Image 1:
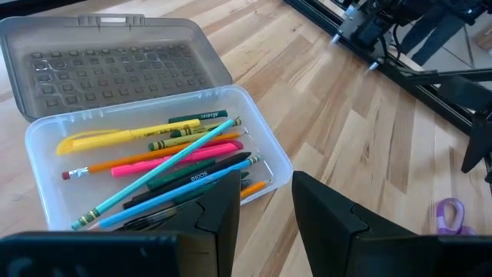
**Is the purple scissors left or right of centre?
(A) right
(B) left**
A

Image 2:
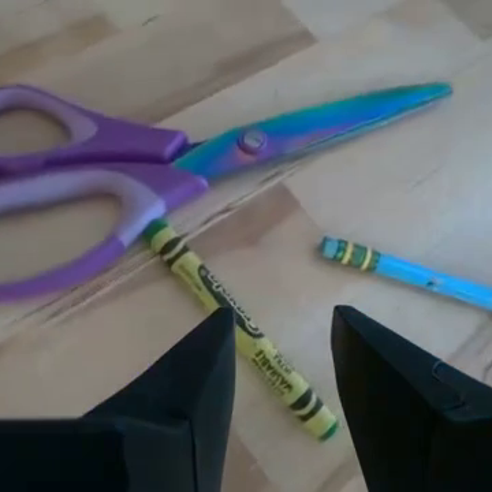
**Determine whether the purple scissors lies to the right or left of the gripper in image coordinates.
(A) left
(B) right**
A

